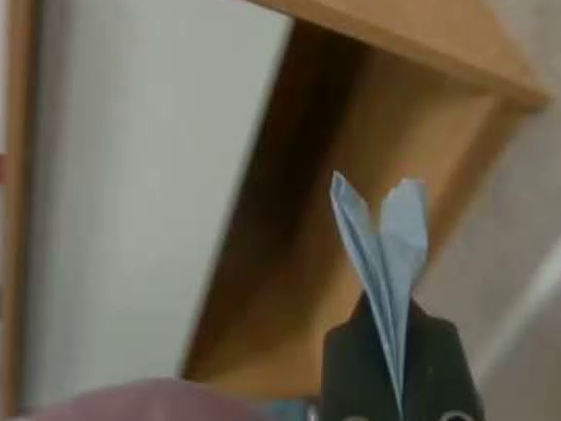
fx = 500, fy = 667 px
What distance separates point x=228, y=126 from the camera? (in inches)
16.7 inches

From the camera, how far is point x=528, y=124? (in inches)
20.3 inches

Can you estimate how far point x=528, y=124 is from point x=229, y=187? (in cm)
32.0 centimetres

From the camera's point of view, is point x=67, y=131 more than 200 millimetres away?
yes

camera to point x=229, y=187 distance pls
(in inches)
18.3 inches

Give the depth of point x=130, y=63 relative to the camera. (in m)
0.365 metres

